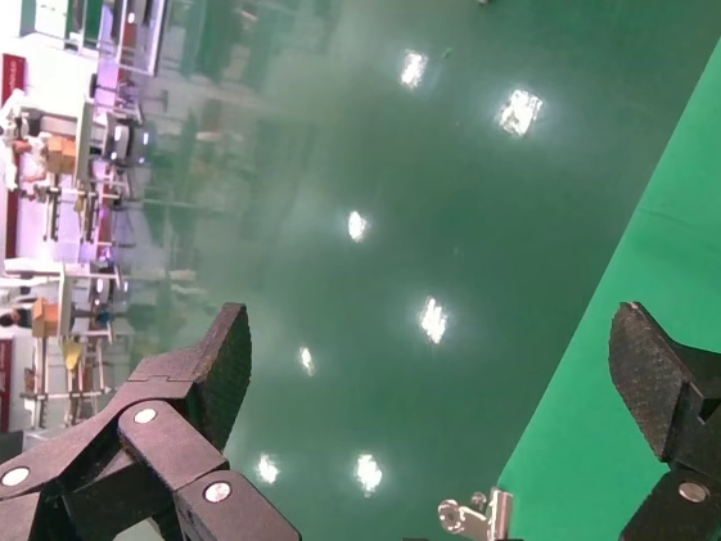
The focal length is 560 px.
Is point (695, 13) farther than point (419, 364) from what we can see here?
No

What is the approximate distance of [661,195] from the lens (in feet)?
0.995

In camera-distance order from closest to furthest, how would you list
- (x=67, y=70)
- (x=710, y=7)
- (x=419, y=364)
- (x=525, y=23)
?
(x=710, y=7)
(x=525, y=23)
(x=419, y=364)
(x=67, y=70)

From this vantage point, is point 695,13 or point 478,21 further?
point 478,21

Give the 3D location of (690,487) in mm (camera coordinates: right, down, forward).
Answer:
(52, 34, 83)

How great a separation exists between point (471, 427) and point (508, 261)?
0.498ft

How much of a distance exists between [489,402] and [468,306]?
0.089m

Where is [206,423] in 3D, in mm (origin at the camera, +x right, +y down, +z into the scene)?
(-34, 34, 125)

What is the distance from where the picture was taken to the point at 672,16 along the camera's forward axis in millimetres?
338

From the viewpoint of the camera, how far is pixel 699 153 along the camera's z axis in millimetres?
286

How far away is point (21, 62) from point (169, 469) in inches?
199.81

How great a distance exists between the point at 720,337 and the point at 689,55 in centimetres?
17.4

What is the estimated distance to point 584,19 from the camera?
1.310 feet

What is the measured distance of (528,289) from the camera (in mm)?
435

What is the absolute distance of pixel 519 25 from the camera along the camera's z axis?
0.461 meters

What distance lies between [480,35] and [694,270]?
0.317 metres

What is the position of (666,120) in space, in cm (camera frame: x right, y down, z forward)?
(18.9, -9.3, 33.5)

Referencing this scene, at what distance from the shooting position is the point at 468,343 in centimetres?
50.0

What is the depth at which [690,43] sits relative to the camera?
32.4 centimetres

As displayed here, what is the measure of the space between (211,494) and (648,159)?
1.133 feet

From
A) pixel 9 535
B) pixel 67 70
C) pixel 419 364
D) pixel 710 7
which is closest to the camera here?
pixel 9 535

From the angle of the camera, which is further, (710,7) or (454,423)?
(454,423)

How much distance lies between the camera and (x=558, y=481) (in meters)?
0.352
